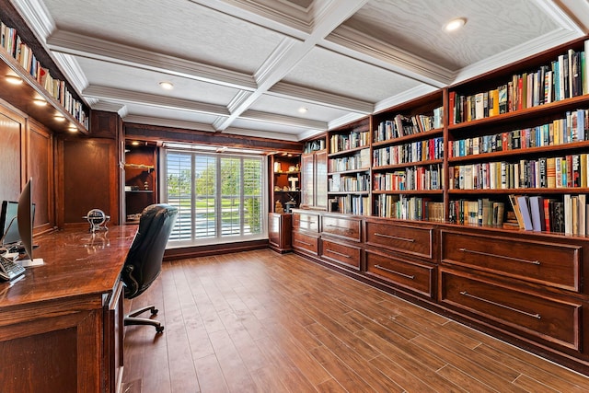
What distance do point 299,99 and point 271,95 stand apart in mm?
333

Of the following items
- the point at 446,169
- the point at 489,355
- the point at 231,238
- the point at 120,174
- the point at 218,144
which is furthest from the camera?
the point at 231,238

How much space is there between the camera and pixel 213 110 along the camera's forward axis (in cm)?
353

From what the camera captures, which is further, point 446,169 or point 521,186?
point 446,169

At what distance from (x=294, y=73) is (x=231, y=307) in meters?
2.47

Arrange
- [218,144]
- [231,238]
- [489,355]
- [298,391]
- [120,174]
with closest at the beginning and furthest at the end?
1. [298,391]
2. [489,355]
3. [120,174]
4. [218,144]
5. [231,238]

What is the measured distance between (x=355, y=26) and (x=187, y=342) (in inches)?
108

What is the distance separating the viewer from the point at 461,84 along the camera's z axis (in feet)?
8.62

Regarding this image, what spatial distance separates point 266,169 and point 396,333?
4.28 meters

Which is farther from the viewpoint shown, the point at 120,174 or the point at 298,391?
the point at 120,174

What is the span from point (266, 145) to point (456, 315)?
154 inches

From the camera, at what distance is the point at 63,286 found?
1097mm

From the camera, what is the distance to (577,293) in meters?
1.80

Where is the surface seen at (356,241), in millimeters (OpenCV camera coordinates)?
(859, 623, 3629)

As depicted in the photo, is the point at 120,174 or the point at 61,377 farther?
the point at 120,174

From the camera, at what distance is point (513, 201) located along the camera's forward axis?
2283 millimetres

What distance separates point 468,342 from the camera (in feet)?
6.94

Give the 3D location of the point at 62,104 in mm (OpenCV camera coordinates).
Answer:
(-2033, -805, 2297)

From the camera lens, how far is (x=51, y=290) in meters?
1.06

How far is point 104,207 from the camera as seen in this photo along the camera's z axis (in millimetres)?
3283

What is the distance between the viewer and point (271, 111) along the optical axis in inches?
154

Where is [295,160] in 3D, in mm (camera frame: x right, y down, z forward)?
(32, -828, 6055)

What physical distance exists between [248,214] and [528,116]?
4645 mm
